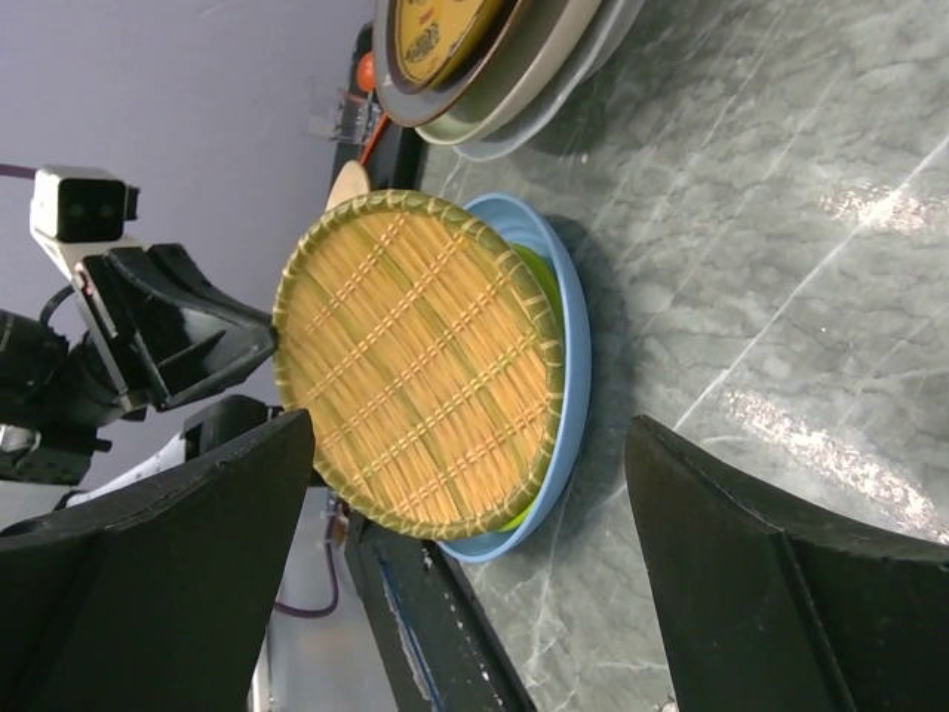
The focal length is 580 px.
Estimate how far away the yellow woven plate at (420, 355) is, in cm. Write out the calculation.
Physical size ≈ 17.5 cm
Edges: (419, 193), (419, 536)
Size in pixels = 536 - 193 = 343 px
Distance = focal length × physical size / size in pixels = 580 × 17.5 / 343 = 29.6 cm
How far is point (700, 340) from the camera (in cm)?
21.7
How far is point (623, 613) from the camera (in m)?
0.24
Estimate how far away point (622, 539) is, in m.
0.24
